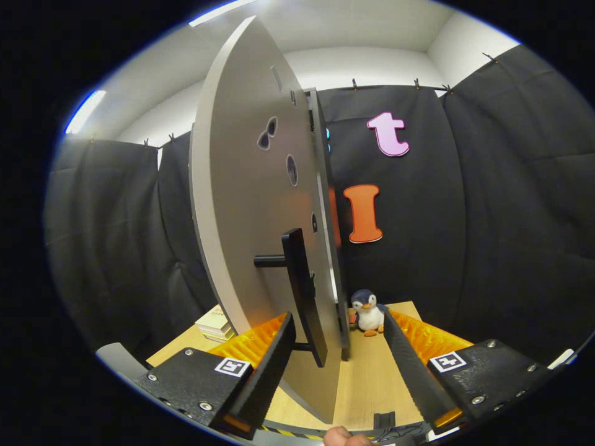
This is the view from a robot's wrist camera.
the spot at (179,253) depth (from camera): 46.4 in
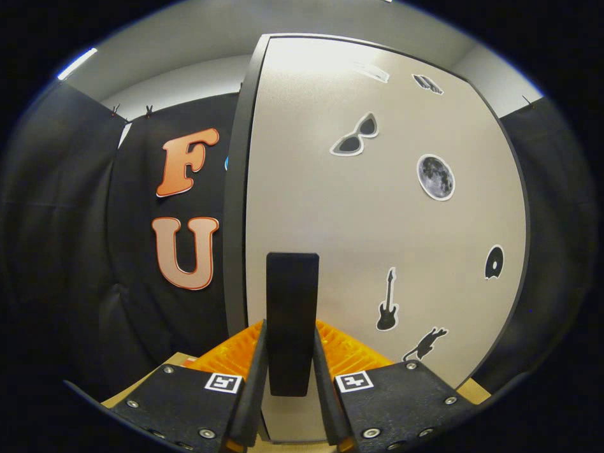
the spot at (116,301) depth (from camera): 21.2 in
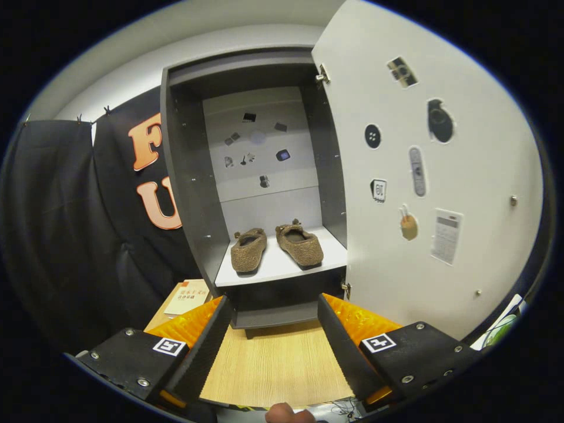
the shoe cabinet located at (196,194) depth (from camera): 17.1 in
